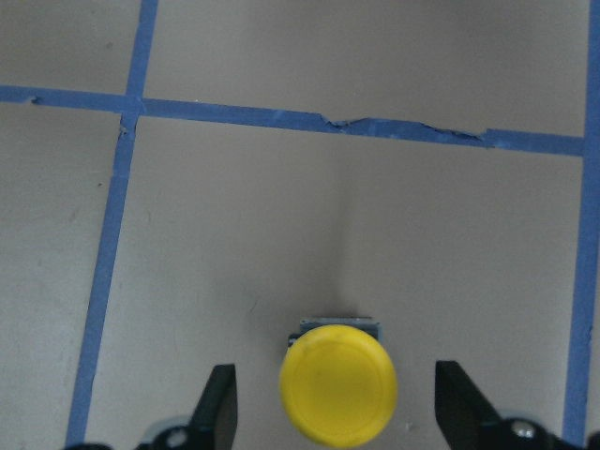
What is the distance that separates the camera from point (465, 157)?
0.709ft

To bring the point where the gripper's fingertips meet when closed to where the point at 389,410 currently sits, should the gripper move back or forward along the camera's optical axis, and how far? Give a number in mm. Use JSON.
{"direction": "back", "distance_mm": 23}

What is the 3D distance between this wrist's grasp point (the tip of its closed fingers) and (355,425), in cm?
2.5

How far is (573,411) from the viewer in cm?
20.0

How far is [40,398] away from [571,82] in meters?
0.315

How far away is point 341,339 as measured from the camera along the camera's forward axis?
0.461 ft

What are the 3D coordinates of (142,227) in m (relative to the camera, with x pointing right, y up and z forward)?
(-0.084, -0.001, 0.230)

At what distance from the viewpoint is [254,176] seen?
22.7 cm

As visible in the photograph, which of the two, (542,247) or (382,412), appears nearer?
(382,412)

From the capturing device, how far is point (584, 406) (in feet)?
0.656

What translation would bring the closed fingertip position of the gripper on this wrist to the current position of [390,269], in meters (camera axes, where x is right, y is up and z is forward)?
(0.032, 0.036, 0.055)

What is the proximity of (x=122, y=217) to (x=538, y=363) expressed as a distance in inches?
8.64

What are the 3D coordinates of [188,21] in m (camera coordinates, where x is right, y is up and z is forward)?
(-0.062, 0.112, 0.239)

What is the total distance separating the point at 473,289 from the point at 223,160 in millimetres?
141

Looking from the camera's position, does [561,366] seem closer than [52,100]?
Yes

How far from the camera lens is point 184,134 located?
233 mm

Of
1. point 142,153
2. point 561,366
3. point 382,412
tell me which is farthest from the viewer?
point 142,153

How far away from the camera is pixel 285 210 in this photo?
22.3 centimetres

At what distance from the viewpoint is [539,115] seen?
21.4 centimetres

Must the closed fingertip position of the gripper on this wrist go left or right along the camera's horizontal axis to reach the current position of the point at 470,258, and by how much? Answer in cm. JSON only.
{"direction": "right", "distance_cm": 7.0}

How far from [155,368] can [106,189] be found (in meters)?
0.098

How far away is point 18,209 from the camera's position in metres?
0.239

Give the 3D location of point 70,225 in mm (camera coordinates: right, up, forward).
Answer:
(-125, 0, 235)

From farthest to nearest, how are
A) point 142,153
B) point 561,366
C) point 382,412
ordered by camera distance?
point 142,153 → point 561,366 → point 382,412

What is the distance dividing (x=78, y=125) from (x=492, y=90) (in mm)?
220

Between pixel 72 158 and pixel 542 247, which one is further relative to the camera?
pixel 72 158

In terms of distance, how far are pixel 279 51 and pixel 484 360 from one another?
0.186 metres
